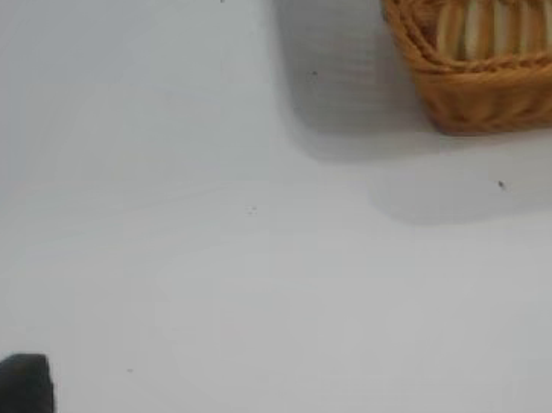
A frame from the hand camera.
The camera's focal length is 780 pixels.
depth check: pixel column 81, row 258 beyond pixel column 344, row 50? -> No
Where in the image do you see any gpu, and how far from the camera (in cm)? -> Not found
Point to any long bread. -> column 546, row 23
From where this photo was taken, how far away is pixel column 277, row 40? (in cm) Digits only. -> 50.8
